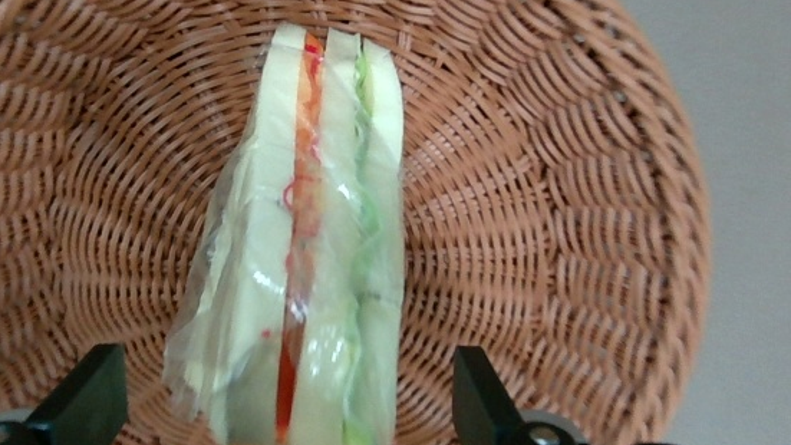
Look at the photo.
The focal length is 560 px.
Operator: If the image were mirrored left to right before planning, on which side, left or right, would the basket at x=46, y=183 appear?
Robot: Right.
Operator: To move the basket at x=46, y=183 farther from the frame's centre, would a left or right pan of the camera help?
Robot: Right.
